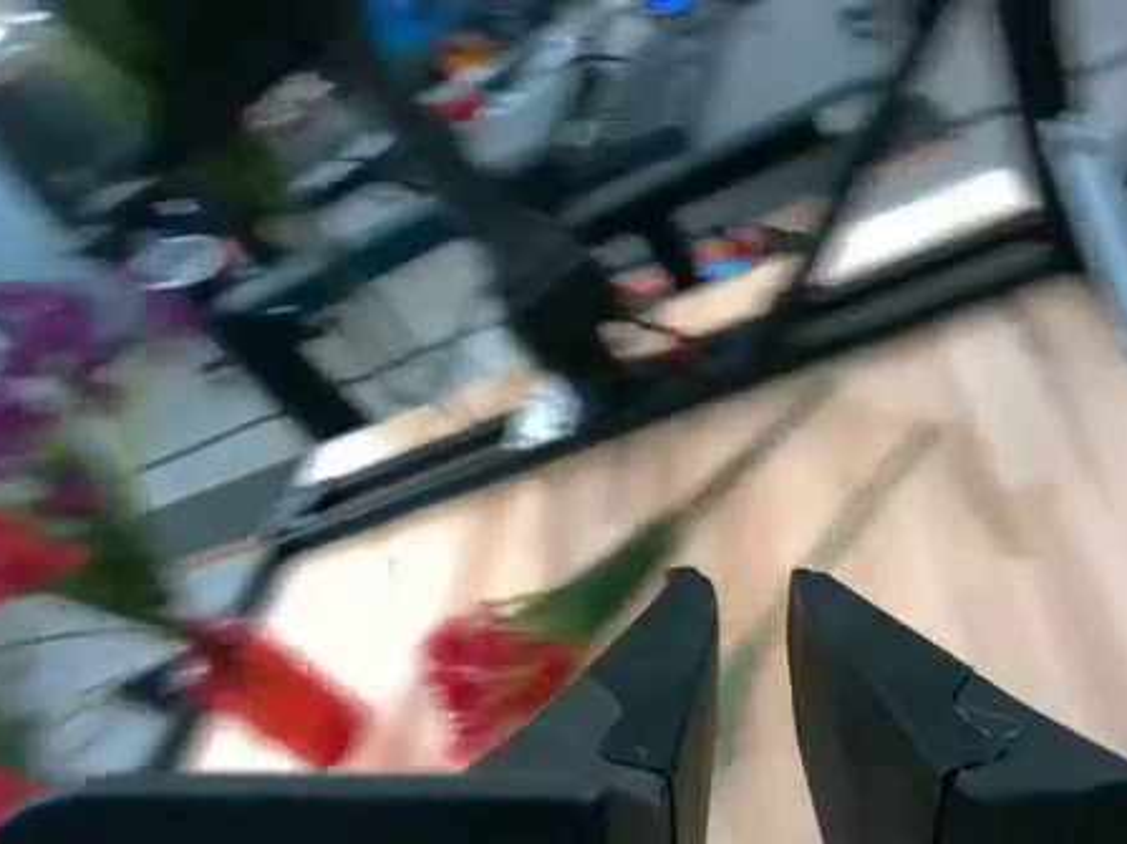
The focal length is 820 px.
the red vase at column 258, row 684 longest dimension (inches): 5
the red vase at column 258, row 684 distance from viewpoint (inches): 20
